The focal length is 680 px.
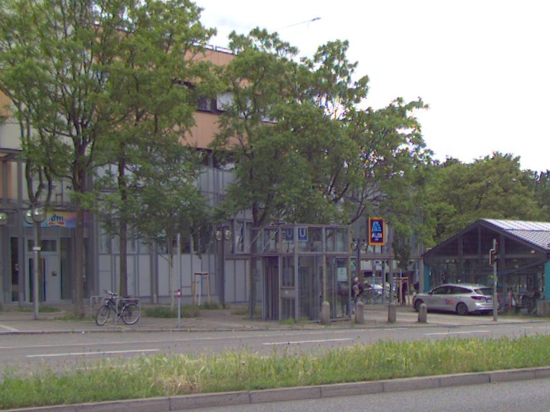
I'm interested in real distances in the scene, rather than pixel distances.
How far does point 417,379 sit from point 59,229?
28193mm

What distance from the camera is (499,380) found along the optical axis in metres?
9.30

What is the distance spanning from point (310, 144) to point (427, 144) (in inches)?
363

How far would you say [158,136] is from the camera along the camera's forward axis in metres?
25.8

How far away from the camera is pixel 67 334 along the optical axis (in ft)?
60.7

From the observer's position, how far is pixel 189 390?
726 cm

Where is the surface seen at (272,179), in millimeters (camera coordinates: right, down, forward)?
(-134, -1035, 29145)

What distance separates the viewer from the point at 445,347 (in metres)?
9.83

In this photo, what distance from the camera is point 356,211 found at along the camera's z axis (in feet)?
127

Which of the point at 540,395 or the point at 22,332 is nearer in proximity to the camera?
the point at 540,395

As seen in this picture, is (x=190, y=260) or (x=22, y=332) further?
(x=190, y=260)

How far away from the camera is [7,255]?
32.3 meters

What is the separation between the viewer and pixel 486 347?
10440 millimetres

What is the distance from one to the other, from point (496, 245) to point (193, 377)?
27.8 meters

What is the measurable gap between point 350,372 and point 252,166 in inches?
867

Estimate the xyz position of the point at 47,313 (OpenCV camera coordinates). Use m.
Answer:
(-8.11, 3.68, 23.61)

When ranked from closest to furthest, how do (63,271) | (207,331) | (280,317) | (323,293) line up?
(207,331)
(280,317)
(323,293)
(63,271)

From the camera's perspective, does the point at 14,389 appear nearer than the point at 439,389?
Yes

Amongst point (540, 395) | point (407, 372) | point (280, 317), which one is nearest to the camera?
point (540, 395)

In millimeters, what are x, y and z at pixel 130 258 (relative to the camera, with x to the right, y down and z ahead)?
(-7742, 2694, 35979)

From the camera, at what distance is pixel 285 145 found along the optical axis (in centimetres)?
2765

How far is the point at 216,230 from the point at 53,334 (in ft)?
53.6

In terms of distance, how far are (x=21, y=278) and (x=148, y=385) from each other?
89.9ft
